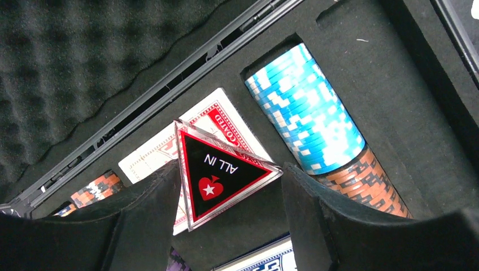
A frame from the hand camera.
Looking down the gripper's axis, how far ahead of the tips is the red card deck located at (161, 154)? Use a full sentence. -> The approach-axis offset between the TCP and the red card deck located at (161, 154) is 1.1cm.
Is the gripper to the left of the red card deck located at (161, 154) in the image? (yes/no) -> No
